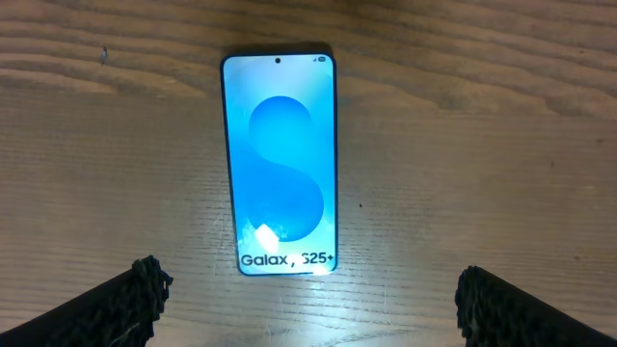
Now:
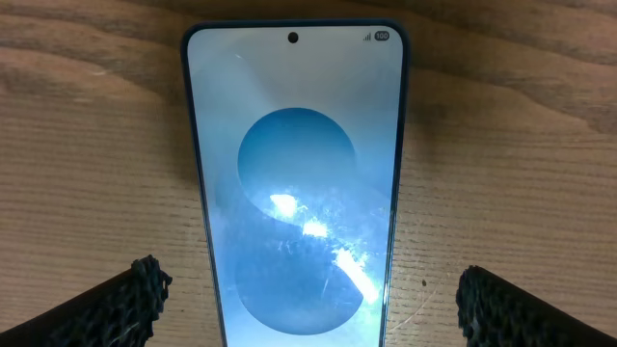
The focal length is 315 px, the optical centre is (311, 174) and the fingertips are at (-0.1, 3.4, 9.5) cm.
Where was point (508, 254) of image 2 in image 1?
[408, 184]
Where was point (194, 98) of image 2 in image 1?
[226, 94]
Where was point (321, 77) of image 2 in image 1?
[292, 80]
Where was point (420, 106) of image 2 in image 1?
[347, 96]
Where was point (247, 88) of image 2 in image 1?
[254, 87]
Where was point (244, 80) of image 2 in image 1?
[252, 83]
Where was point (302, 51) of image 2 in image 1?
[282, 68]
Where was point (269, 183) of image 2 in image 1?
[265, 142]
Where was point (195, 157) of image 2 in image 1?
[224, 129]
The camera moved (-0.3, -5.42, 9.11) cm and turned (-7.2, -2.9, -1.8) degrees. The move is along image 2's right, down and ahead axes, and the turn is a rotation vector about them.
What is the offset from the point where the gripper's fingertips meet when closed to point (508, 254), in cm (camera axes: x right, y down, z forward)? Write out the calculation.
Match in image 1: (408, 184)
Lens distortion: small
Without the rotation = (408, 184) rotated by (7.2, 2.9, 1.8) degrees = (426, 148)
Shift in y = 148 − 254 = -106 px
Pixels from centre = 148 − 174 = -26 px
Depth = (focal length × move down − pixels from centre × move ahead) ÷ shift = (315 × (-5.42) − (-26) × 9.11) ÷ (-106) = (-1707.3 − (-236.86)) ÷ (-106) = -1470.44 ÷ (-106) = 13.9 cm
Right of the camera = (x − centre x) × depth ÷ focal length = (508 − 311) × 13.9 ÷ 315 = 8.7 cm
Down from the camera = (y − centre y) × depth ÷ focal length = (254 − 174) × 13.9 ÷ 315 = 3.5 cm
From the fingertips = (right, down, depth) − fingertips = (8.7, 3.5, 13.9) − (-0.1, 3.4, 9.5) = (8.8, 0.1, 4.4) cm
Between the fingers? no
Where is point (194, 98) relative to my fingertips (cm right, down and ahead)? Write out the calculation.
Match in image 1: (226, 94)
Lens distortion: small
Without the rotation = (226, 94) rotated by (7.2, 2.9, 1.8) degrees = (243, 49)
Shift in x = 243 − 194 = 49 px
Pixels from centre = 243 − 311 = -68 px
Depth = (focal length × move right − pixels from centre × move ahead) ÷ shift = (315 × (-0.3) − (-68) × 9.11) ÷ 49 = (-94.5 − (-619.48)) ÷ 49 = 524.98 ÷ 49 = 10.7 cm
Right of the camera = (x − centre x) × depth ÷ focal length = (194 − 311) × 10.7 ÷ 315 = -4.0 cm
Down from the camera = (y − centre y) × depth ÷ focal length = (98 − 174) × 10.7 ÷ 315 = -2.6 cm
From the fingertips = (right, down, depth) − fingertips = (-4.0, -2.6, 10.7) − (-0.1, 3.4, 9.5) = (-3.9, -6.0, 1.2) cm
Between the fingers? no
